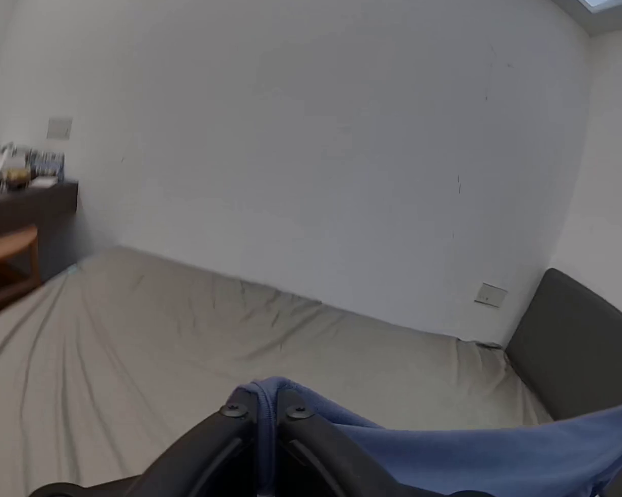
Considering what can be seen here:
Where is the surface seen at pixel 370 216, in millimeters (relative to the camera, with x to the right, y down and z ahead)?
(229, -125, 1101)

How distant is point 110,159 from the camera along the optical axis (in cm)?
101.0

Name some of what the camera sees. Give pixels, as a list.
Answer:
- desk [16, 204]

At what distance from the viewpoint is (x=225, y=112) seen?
97.7cm

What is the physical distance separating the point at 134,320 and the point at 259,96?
87.8 cm

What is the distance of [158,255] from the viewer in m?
1.14

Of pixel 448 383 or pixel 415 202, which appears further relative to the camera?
pixel 415 202

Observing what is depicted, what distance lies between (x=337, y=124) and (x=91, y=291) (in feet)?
3.41

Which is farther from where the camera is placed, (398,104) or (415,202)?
(415,202)

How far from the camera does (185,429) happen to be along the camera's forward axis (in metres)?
0.48

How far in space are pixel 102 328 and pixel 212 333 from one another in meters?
0.33

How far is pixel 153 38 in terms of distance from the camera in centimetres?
86.2

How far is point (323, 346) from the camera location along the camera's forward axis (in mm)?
916

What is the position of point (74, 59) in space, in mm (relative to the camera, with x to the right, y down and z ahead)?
(-1055, -924, 844)

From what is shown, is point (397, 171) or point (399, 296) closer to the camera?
point (397, 171)

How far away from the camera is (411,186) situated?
106.5 centimetres

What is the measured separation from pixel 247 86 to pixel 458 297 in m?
1.24

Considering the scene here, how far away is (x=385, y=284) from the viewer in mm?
1183
